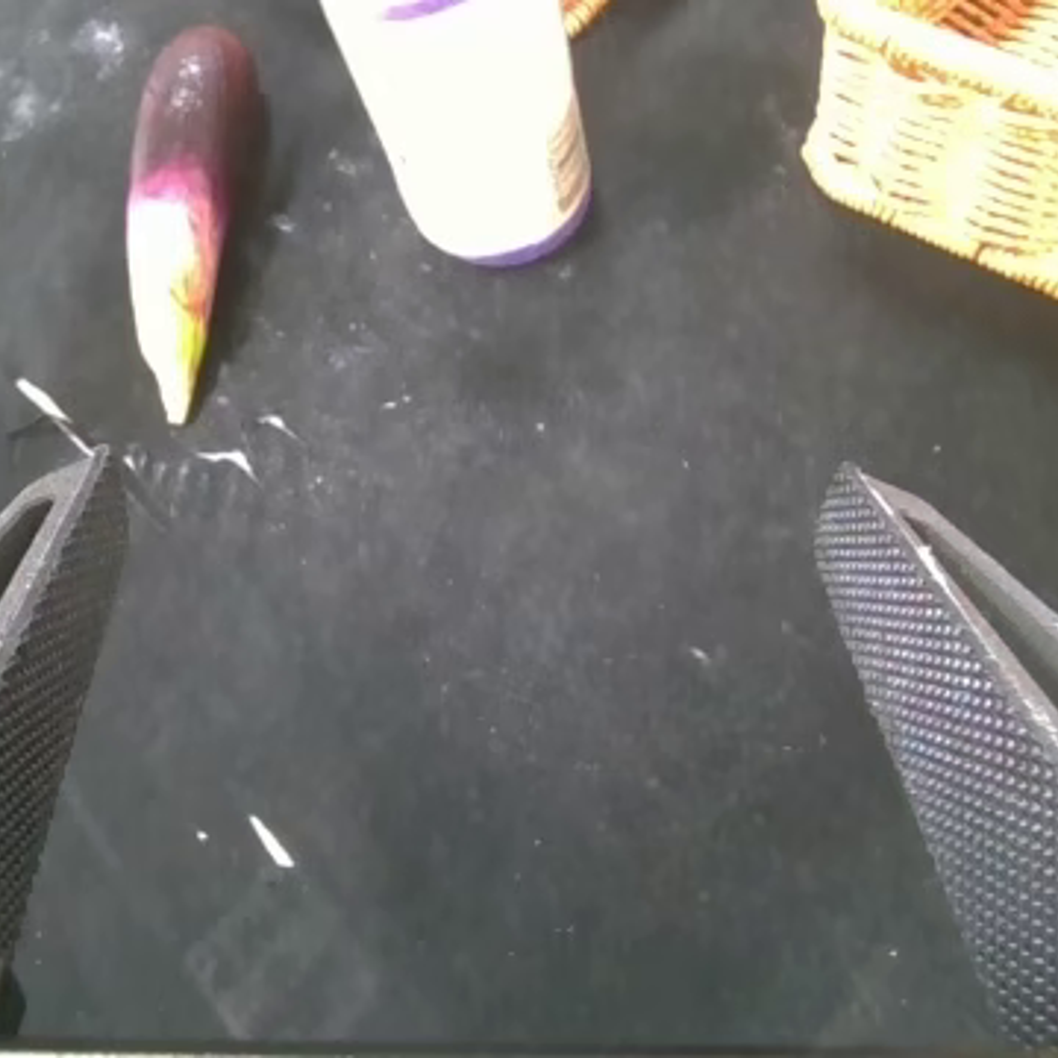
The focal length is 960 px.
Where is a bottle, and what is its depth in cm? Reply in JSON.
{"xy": [454, 60], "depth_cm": 25.8}
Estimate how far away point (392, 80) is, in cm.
26.9
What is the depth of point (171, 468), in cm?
35.2
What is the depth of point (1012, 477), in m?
0.255
